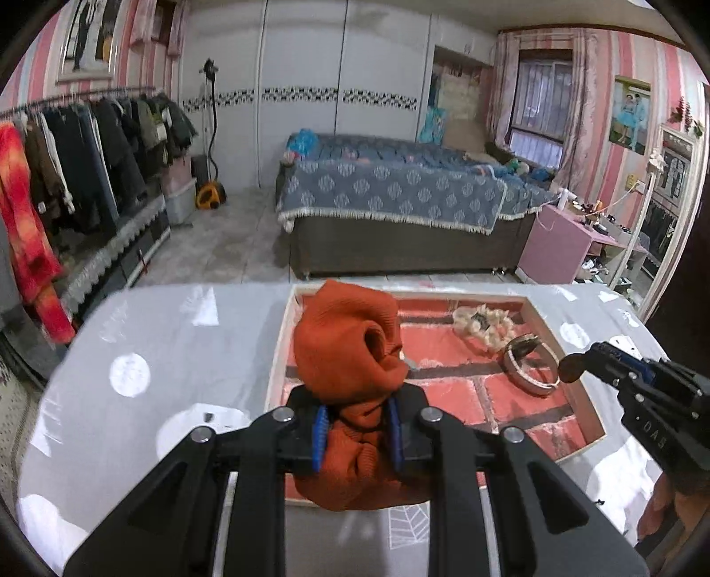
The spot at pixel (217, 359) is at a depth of 258 mm.
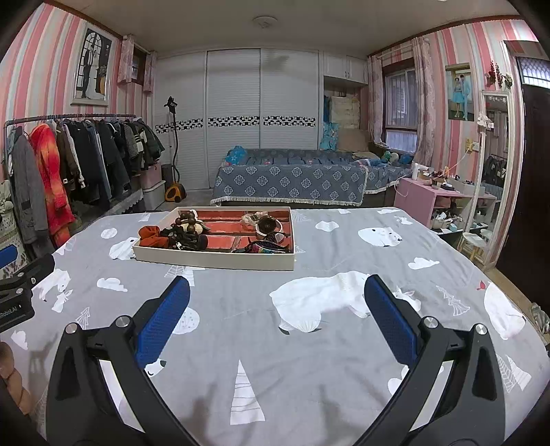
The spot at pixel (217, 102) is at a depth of 3108 mm.
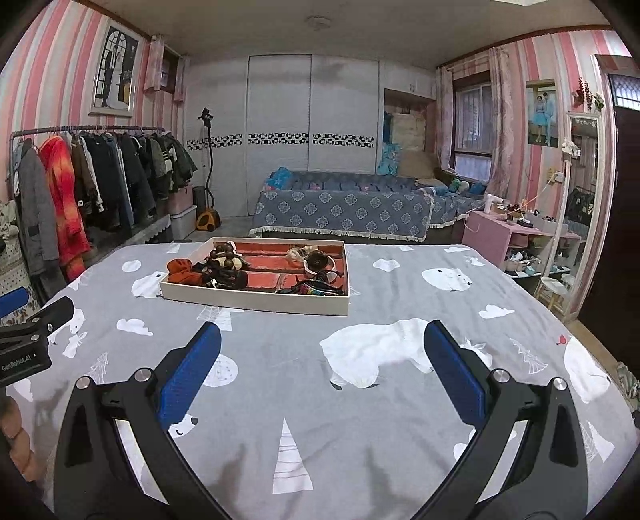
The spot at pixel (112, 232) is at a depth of 1375 mm.
